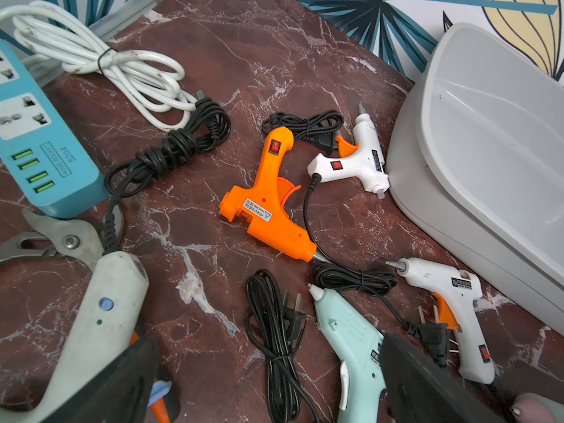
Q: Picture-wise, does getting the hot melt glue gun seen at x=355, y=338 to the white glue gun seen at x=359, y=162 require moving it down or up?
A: up
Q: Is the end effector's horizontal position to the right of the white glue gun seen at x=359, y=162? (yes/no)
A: no
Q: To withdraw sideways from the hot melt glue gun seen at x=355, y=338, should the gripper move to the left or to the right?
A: left
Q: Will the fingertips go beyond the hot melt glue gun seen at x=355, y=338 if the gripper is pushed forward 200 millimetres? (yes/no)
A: yes
